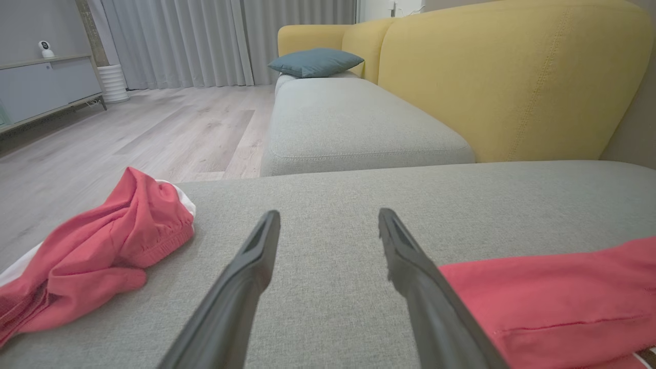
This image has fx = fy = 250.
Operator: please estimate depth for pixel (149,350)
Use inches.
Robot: 7.3 inches
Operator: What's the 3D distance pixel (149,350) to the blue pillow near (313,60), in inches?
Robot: 66.3 inches
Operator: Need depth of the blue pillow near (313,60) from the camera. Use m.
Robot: 1.563 meters
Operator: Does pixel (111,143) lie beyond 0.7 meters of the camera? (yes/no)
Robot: yes
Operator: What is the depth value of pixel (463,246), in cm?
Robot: 26.6 centimeters
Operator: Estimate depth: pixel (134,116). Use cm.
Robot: 216.2 centimeters
